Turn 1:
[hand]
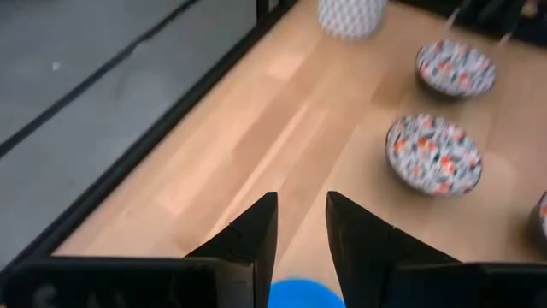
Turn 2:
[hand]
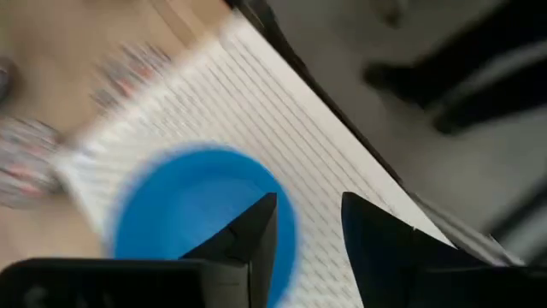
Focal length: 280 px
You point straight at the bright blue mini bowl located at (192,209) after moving 0.075 metres left and 0.057 metres down.
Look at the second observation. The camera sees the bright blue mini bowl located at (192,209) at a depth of 0.216 metres.
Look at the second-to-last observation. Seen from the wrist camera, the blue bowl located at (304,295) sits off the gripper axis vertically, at 0.187 metres down.
